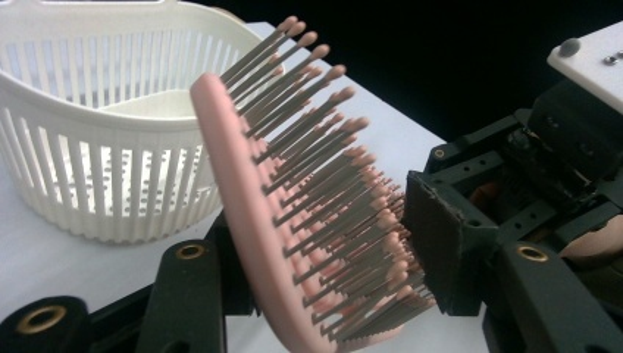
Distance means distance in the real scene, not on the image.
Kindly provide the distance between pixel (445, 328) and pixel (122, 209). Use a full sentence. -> The actual distance between pixel (445, 328) and pixel (122, 209) is close to 24.1 centimeters.
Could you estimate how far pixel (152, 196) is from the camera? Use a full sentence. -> Pixel (152, 196) appears at a camera distance of 16.6 centimeters.
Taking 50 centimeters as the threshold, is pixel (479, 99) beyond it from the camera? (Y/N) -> Y
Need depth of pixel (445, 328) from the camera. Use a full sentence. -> Pixel (445, 328) has a depth from the camera of 24.7 centimeters.
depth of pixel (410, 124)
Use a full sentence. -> The z-distance from the camera to pixel (410, 124) is 49.4 centimeters.
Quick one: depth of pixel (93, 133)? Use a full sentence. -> The depth of pixel (93, 133) is 12.8 centimeters.
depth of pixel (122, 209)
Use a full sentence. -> The distance from the camera to pixel (122, 209) is 16.8 centimeters.
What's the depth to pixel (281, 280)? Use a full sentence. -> The depth of pixel (281, 280) is 6.2 centimeters.
